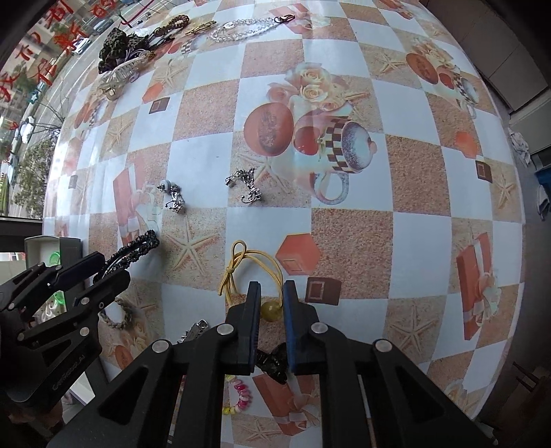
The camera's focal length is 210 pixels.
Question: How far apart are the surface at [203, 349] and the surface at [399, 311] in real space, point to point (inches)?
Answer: Looks like 5.9in.

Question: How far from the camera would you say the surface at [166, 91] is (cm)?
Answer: 18.2cm.

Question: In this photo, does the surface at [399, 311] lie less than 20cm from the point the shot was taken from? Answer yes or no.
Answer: yes

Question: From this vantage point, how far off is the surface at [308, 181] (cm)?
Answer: About 15.5cm.

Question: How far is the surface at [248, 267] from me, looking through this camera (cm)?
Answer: About 16.0cm.

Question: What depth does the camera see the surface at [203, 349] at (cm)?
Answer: The surface at [203, 349] sits about 6.2cm away.

